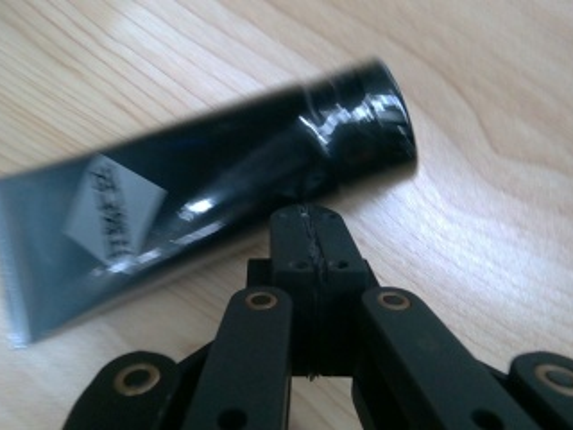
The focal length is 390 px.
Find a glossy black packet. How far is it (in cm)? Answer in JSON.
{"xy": [102, 217], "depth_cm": 11.5}
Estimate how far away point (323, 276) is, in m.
0.079
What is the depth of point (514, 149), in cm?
13.7
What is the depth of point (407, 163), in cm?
11.8
